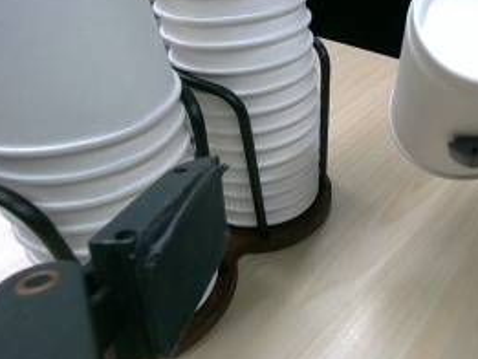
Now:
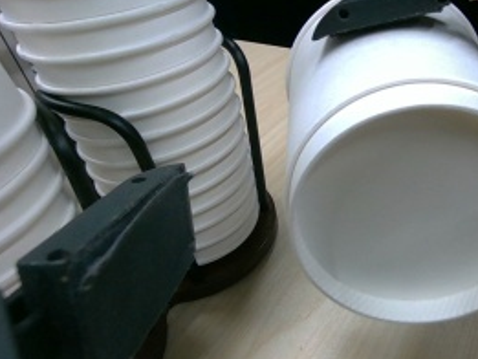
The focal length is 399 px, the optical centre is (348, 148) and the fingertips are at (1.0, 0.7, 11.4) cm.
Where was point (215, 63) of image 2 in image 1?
[306, 59]
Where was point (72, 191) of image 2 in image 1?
[193, 150]
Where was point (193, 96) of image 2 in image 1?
[287, 84]
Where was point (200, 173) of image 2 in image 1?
[283, 147]
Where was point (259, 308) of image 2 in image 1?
[313, 266]
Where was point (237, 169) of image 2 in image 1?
[309, 149]
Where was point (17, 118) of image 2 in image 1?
[170, 92]
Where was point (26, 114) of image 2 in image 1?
[176, 89]
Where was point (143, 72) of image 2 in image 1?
[255, 61]
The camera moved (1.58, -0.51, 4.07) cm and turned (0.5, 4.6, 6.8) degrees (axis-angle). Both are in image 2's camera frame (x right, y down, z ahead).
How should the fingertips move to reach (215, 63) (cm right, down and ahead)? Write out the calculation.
Match in image 1: (306, 59)
Lens distortion: small
Corrected for the turn = (306, 59) rotated by (-0.5, -4.6, -6.8) degrees = (263, 69)
Shift in x = 263 - 215 = 48 px
Pixels from centre = 263 - 348 = -85 px
Depth = (focal length * move right - pixels from centre * move ahead) / shift = (399 * 1.58 - (-85) * 4.07) / 48 = (630.42 - (-345.95)) / 48 = 976.37 / 48 = 20.3 cm
Right of the camera = (x - centre x) * depth / focal length = (215 - 348) * 20.3 / 399 = -6.8 cm
Down from the camera = (y - centre y) * depth / focal length = (63 - 148) * 20.3 / 399 = -4.3 cm
Offset = (right, down, depth) - fingertips = (-6.8, -4.3, 20.3) - (1.0, 0.7, 11.4) = (-7.8, -5.0, 8.9) cm
Between the fingers? no
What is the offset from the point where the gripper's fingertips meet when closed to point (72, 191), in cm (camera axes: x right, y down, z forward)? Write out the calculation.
Match in image 1: (193, 150)
Lens distortion: small
Corrected for the turn = (193, 150) rotated by (-0.5, -4.6, -6.8) degrees = (156, 175)
Shift in x = 156 - 72 = 84 px
Pixels from centre = 156 - 348 = -192 px
Depth = (focal length * move right - pixels from centre * move ahead) / shift = (399 * 1.58 - (-192) * 4.07) / 84 = (630.42 - (-781.44)) / 84 = 1411.86 / 84 = 16.8 cm
Right of the camera = (x - centre x) * depth / focal length = (72 - 348) * 16.8 / 399 = -11.6 cm
Down from the camera = (y - centre y) * depth / focal length = (191 - 148) * 16.8 / 399 = 1.8 cm
Offset = (right, down, depth) - fingertips = (-11.6, 1.8, 16.8) - (1.0, 0.7, 11.4) = (-12.6, 1.1, 5.4) cm
Between the fingers? no
